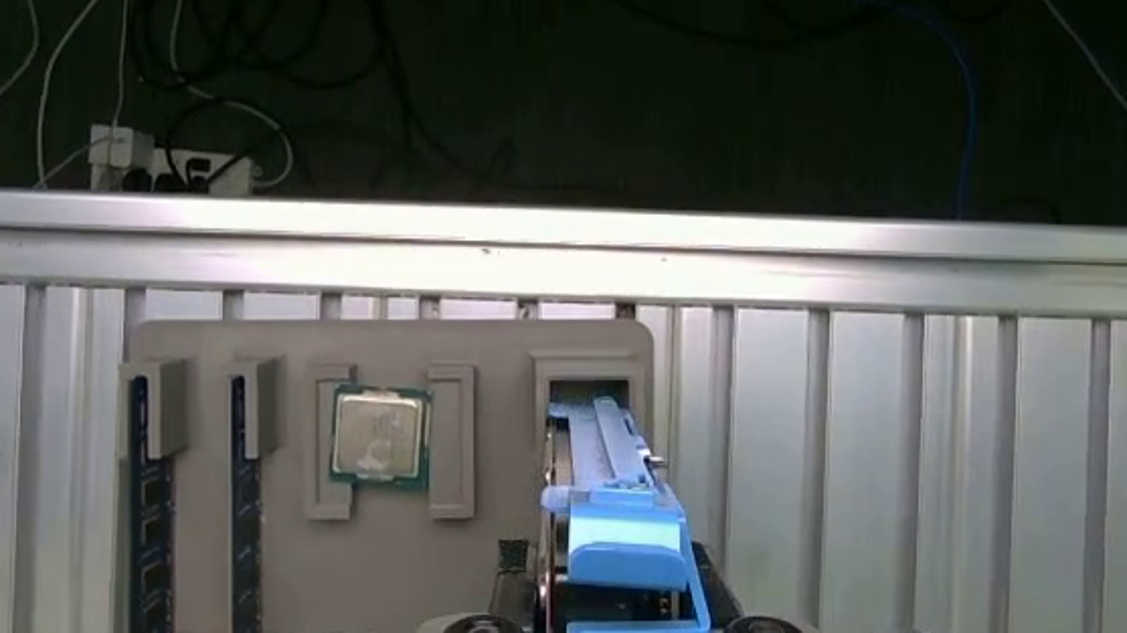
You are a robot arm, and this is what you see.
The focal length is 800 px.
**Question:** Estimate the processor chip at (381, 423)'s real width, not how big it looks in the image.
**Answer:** About 3.4 cm, judging by the image.

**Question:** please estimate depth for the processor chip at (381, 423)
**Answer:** 30.4 cm, roughly.

